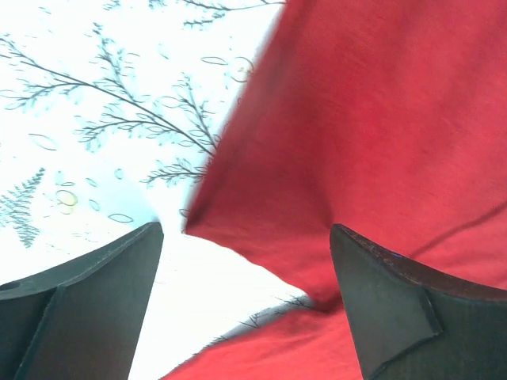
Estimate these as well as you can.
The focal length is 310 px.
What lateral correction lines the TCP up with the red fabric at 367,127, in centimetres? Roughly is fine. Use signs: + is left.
-5
